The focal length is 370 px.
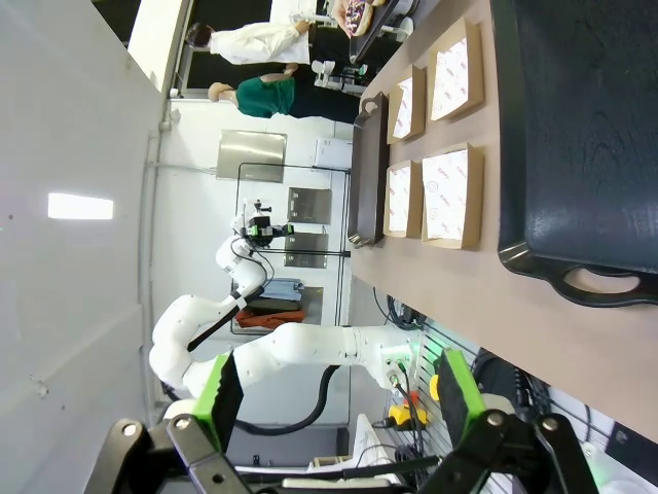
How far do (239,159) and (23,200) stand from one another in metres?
2.872

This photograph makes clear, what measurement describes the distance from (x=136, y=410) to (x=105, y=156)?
2.742 m

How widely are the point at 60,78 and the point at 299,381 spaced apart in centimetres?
416.2

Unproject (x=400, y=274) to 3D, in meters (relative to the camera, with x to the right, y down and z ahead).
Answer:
(0.136, 0.038, 0.756)

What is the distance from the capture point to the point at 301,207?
445.0cm

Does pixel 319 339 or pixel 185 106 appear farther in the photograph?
pixel 185 106

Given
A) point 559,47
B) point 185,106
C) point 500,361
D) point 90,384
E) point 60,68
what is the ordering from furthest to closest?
point 185,106 > point 90,384 > point 60,68 > point 500,361 > point 559,47

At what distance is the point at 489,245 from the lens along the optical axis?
44.6 cm

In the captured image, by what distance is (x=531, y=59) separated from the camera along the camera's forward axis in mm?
345

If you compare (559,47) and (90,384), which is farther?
(90,384)

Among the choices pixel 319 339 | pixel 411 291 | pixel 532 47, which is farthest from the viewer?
pixel 319 339

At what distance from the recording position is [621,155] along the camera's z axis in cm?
23.8

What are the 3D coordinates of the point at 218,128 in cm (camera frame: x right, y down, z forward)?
(-141.1, -155.6, 423.5)

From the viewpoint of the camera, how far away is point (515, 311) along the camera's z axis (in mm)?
386

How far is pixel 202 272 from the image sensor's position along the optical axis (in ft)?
14.129

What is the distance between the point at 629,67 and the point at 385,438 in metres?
1.116

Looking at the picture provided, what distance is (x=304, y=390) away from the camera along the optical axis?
4596mm

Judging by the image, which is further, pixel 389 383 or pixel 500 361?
pixel 389 383

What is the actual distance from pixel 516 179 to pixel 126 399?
4133 millimetres

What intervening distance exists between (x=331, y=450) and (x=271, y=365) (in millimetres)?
4577

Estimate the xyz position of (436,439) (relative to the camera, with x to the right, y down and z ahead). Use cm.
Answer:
(24.8, 44.5, 80.5)

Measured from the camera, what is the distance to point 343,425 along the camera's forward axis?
465.6 cm

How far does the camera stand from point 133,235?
11.804ft
